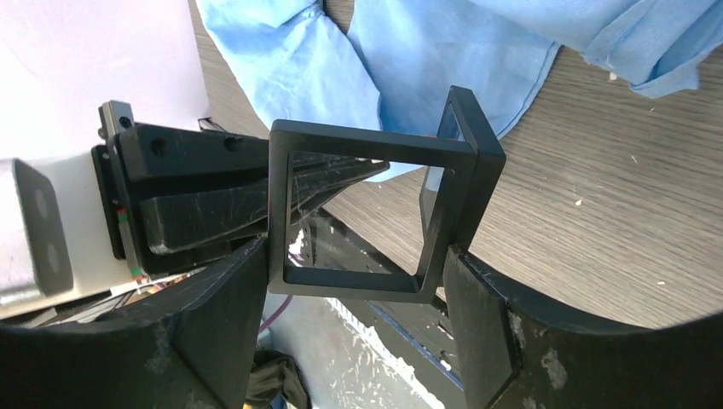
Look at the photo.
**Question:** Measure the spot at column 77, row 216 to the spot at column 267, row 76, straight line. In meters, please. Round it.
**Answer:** About 0.22m.

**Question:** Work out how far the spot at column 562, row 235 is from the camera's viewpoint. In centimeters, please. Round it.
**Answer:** About 20cm.

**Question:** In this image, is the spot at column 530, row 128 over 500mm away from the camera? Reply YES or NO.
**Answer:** NO.

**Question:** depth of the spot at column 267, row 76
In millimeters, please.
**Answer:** About 328mm.

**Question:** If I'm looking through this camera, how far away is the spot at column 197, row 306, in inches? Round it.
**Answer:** About 3in.

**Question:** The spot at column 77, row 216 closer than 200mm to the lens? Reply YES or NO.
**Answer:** YES.

